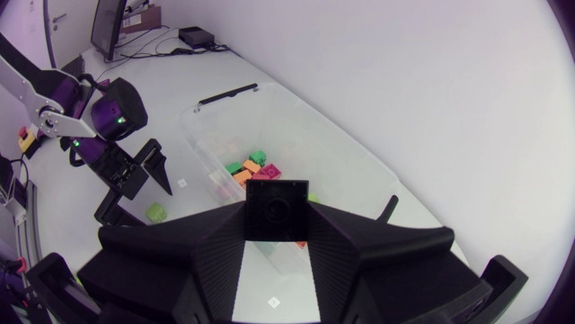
In the comparison between the point at x=387, y=151 and the point at x=418, y=31, the closer to the camera is the point at x=418, y=31.
The point at x=114, y=97 and the point at x=145, y=193 differ in depth, and the closer of them is the point at x=114, y=97.
In camera coordinates, the point at x=393, y=111 has a depth of 46.7 cm.
Measured from the camera, the point at x=326, y=16 is 48.2 cm away.
The point at x=166, y=64 appears at a camera distance of 69.0 cm.
The straight-line distance between the point at x=114, y=97 and the point at x=326, y=16 is 55.4 cm.
